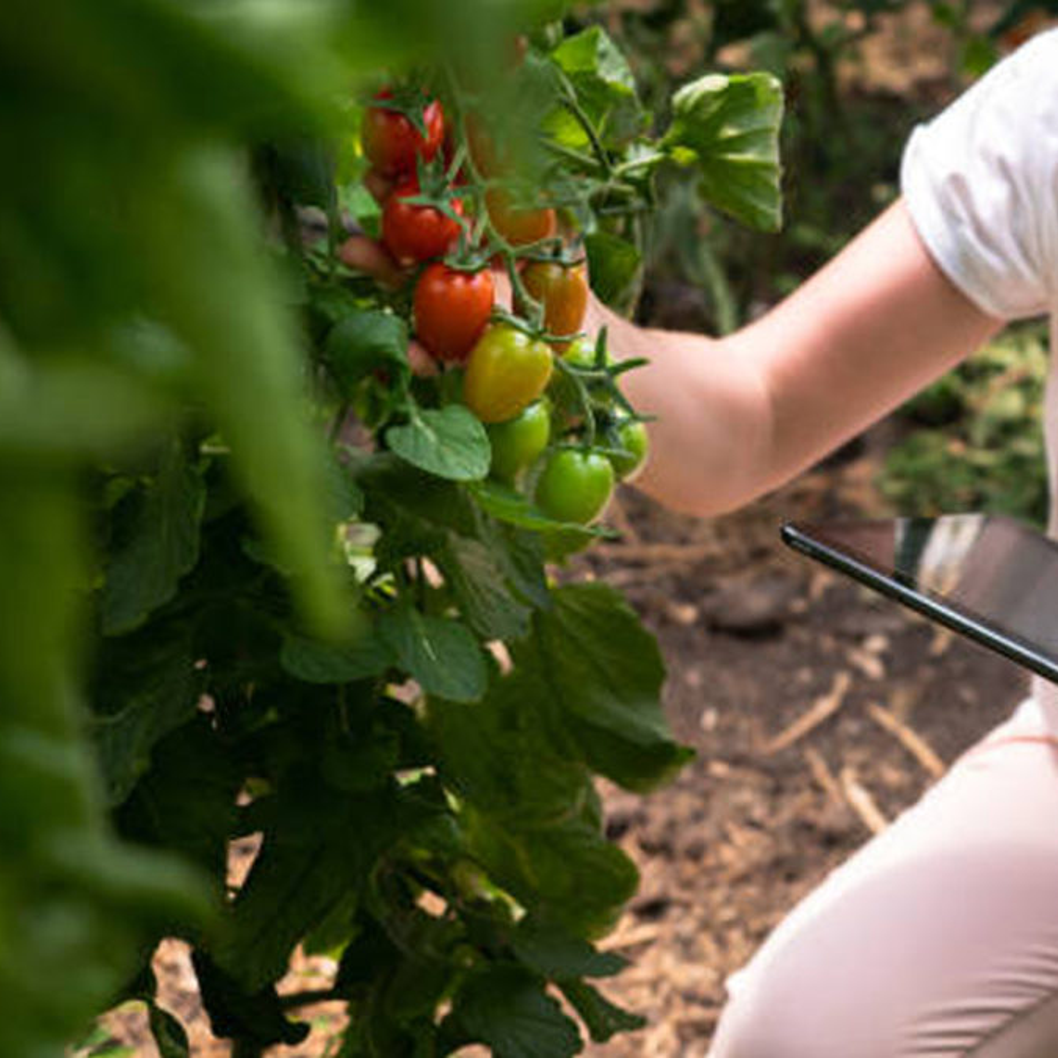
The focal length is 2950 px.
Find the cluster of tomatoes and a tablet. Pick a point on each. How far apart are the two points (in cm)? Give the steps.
Cluster of tomatoes: pixel (489, 339), depth ≈ 124.1 cm
Tablet: pixel (1044, 610), depth ≈ 160.8 cm
Offset across the image ≈ 29.8 cm
Depth offset = 160.8 − 124.1 = 36.7 cm
Distance = √(offset across the image² + depth offset²) = √(29.8² + 36.7²) = 47.3 cm
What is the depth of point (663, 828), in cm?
216.4
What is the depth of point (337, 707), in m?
1.349
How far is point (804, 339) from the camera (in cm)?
171.5
